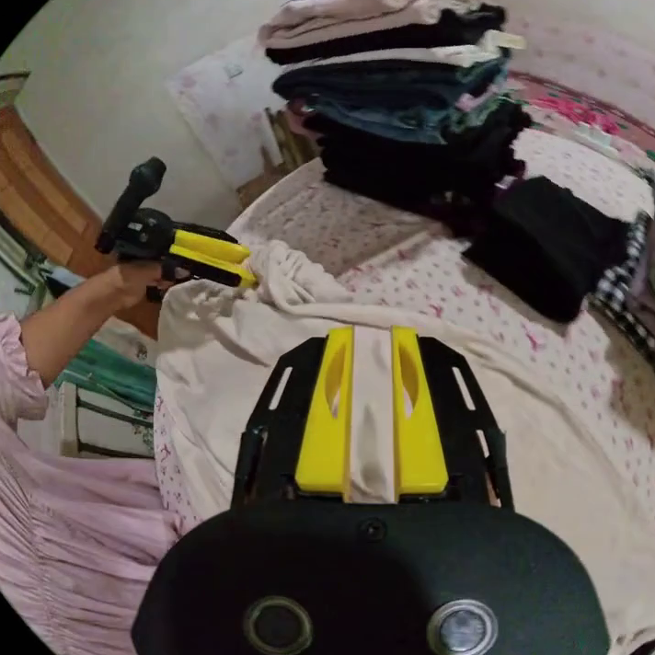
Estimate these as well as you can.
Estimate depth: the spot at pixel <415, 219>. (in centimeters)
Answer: I'd say 56.7 centimeters.
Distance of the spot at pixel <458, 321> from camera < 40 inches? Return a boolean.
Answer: True
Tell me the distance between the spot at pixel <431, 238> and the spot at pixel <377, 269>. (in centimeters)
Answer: roughly 14.4 centimeters
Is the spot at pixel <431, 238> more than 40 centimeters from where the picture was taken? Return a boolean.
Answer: True
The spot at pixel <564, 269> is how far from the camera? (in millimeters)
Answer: 295 millimeters or so.
